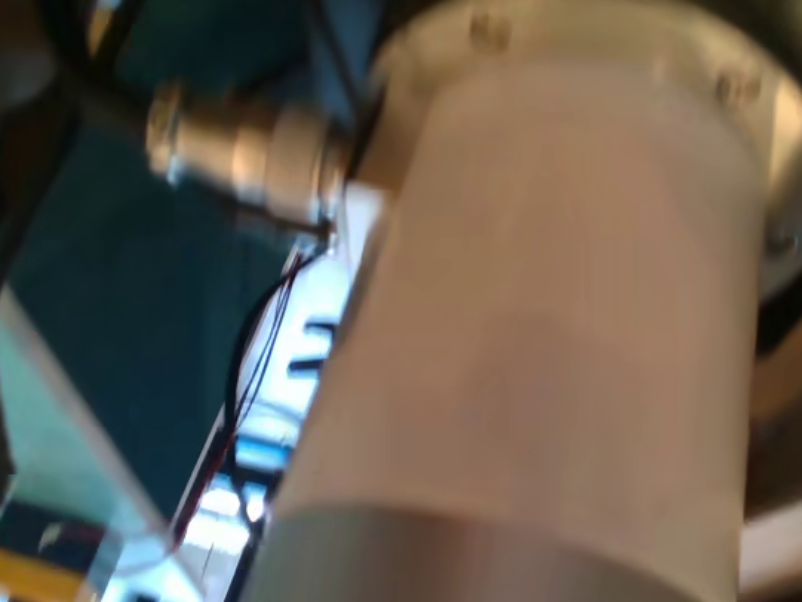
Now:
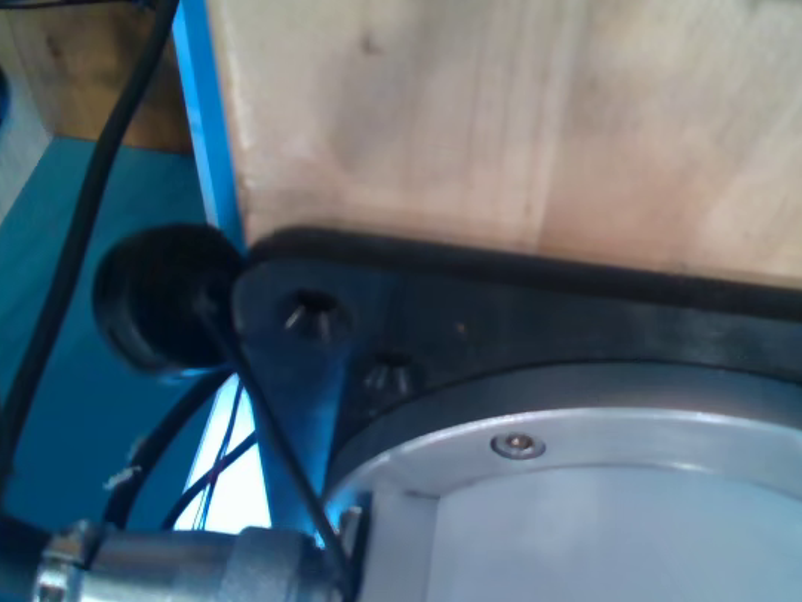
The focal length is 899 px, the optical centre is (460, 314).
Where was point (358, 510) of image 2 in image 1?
[374, 99]
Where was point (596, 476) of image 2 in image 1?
[541, 67]
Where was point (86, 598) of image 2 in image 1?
[182, 136]
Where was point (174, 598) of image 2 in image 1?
[243, 143]
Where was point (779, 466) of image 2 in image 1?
[677, 70]
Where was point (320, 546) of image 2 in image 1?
[345, 123]
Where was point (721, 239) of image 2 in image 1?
out of view
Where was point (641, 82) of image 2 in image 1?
out of view
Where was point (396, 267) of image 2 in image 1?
out of view
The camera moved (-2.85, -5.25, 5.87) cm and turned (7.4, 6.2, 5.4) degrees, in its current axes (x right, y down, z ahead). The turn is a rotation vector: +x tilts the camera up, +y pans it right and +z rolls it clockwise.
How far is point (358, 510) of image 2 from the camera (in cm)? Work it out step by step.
In image 1: (374, 99)
Lens distortion: small
Corrected for the turn = (374, 99) rotated by (-7.4, -6.2, -5.4) degrees = (263, 230)
Parallax in y = 230 - 510 = -280 px
Pixels from centre = 230 - 314 = -84 px
Depth = (focal length * move down - pixels from centre * move ahead) / parallax = (899 * (-5.25) - (-84) * 5.87) / (-280) = (-4719.75 - (-493.08)) / (-280) = -4226.67 / (-280) = 15.1 cm
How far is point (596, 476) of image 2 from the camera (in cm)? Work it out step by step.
In image 1: (541, 67)
Lens distortion: small
Corrected for the turn = (541, 67) rotated by (-7.4, -6.2, -5.4) degrees = (425, 187)
Parallax in y = 187 - 476 = -289 px
Pixels from centre = 187 - 314 = -127 px
Depth = (focal length * move down - pixels from centre * move ahead) / parallax = (899 * (-5.25) - (-127) * 5.87) / (-289) = (-4719.75 - (-745.49)) / (-289) = -3974.26 / (-289) = 13.8 cm
